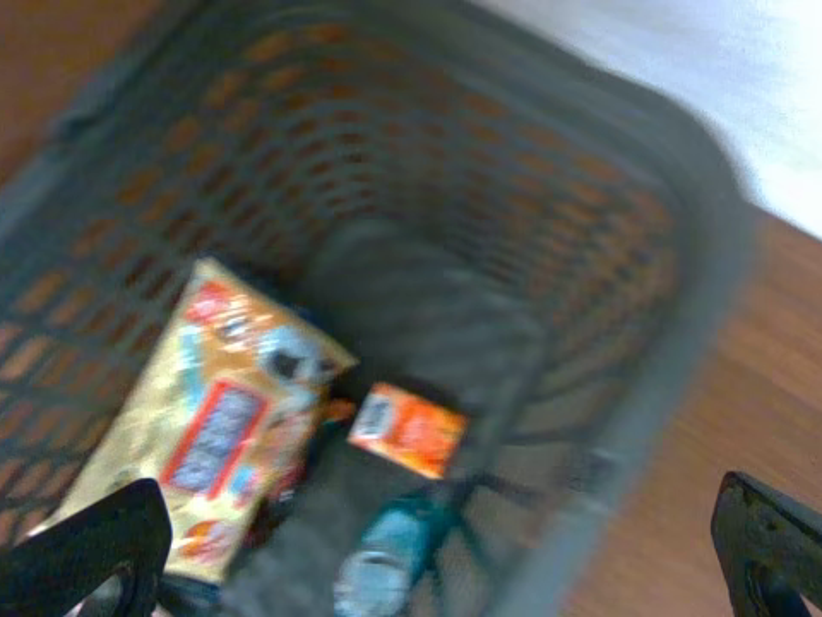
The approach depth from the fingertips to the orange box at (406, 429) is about 27.4 centimeters.
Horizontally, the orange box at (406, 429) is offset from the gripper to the left.
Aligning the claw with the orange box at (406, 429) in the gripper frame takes 2.9 centimeters left and 20.0 centimeters down.
